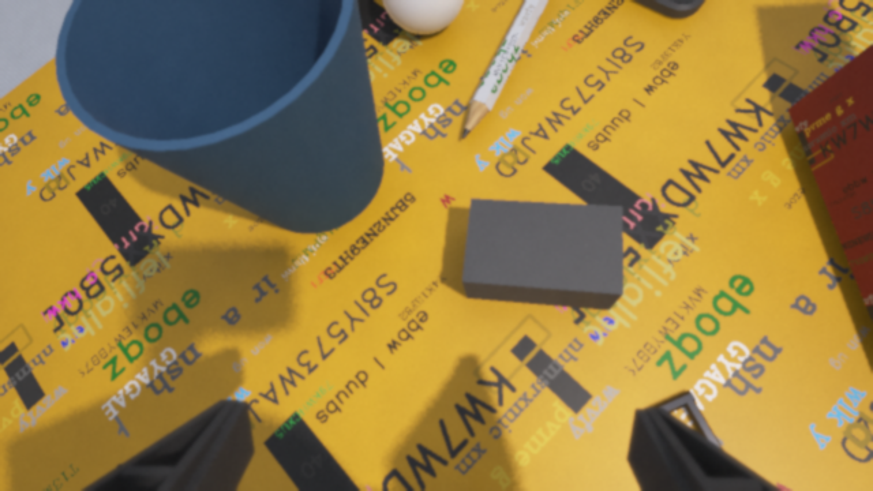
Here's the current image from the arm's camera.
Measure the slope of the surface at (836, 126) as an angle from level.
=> ~75°.
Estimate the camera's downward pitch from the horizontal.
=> ~69°.
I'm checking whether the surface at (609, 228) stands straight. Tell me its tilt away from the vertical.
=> ~90°.
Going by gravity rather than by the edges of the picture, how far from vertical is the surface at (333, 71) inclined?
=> ~8°.
